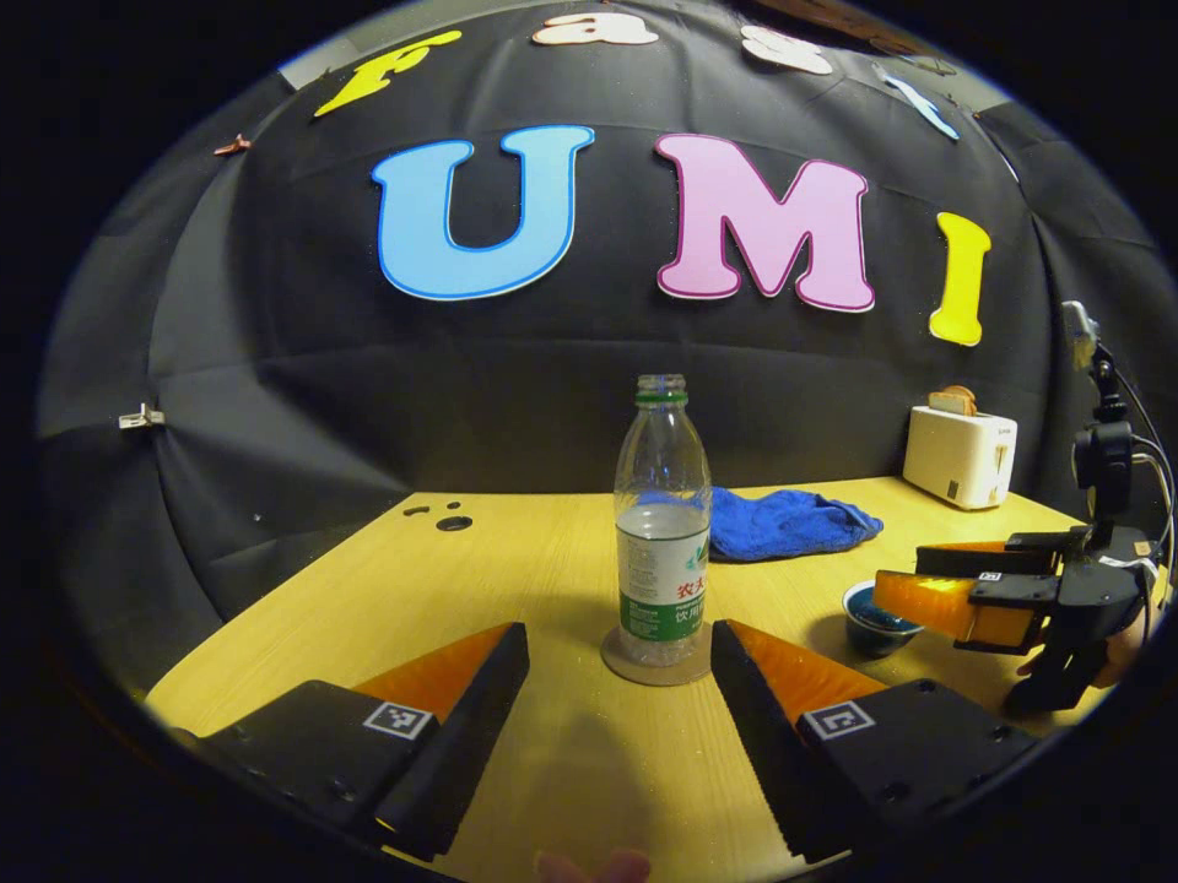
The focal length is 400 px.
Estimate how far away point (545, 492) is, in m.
0.615
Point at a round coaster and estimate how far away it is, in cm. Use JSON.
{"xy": [662, 676], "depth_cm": 23.2}
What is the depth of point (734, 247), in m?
0.448
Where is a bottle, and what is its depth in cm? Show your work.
Location: (662, 470)
Opposite edges: (616, 520), (709, 520)
Size in the image = 709 - 616 = 93 px
Physical size ~ 5.2 cm
Depth = focal length * physical size / size in the image = 400 * 5.2 / 93 = 22.4 cm
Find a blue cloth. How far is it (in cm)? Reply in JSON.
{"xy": [787, 525], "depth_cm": 43.1}
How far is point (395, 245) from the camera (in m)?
0.412
